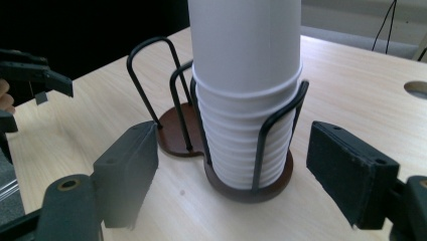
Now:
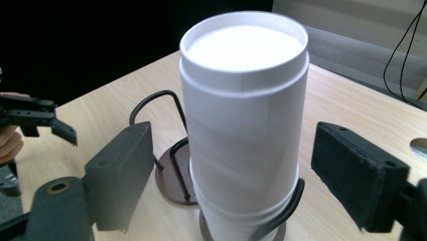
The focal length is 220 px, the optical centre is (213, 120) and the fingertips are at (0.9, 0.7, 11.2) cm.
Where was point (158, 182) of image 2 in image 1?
[158, 139]
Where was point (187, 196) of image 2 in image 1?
[190, 146]
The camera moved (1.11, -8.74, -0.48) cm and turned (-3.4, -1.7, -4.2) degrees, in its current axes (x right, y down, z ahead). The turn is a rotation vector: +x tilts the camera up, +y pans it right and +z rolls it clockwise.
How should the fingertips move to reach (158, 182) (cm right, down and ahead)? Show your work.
Match in image 1: (158, 139)
Lens distortion: small
Corrected for the turn = (158, 139) rotated by (3.4, 1.7, 4.2) degrees = (164, 122)
Shift in y = 122 - 182 = -60 px
Pixels from centre = 122 - 120 = 2 px
Depth = (focal length · move down - pixels from centre · move ahead) / shift = (220 · (-8.74) - 2 · (-0.48)) / (-60) = (-1922.8 - (-0.96)) / (-60) = -1921.84 / (-60) = 32.0 cm
Right of the camera = (x - centre x) · depth / focal length = (158 - 213) · 32.0 / 220 = -8.0 cm
Down from the camera = (y - centre y) · depth / focal length = (182 - 120) · 32.0 / 220 = 9.0 cm
Offset = (right, down, depth) - fingertips = (-8.0, 9.0, 32.0) - (0.9, 0.7, 11.2) = (-8.9, 8.3, 20.8) cm
Would the fingertips close on that exact spot? no
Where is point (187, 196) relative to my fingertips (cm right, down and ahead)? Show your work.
Match in image 1: (190, 146)
Lens distortion: small
Corrected for the turn = (190, 146) rotated by (3.4, 1.7, 4.2) degrees = (195, 131)
Shift in y = 131 - 196 = -65 px
Pixels from centre = 131 - 120 = 11 px
Depth = (focal length · move down - pixels from centre · move ahead) / shift = (220 · (-8.74) - 11 · (-0.48)) / (-65) = (-1922.8 - (-5.28)) / (-65) = -1917.52 / (-65) = 29.5 cm
Right of the camera ≈ -3.4 cm
Down from the camera ≈ 10.3 cm
Offset = (right, down, depth) - fingertips = (-3.4, 10.3, 29.5) - (0.9, 0.7, 11.2) = (-4.3, 9.6, 18.3) cm
Would the fingertips close on that exact spot? no
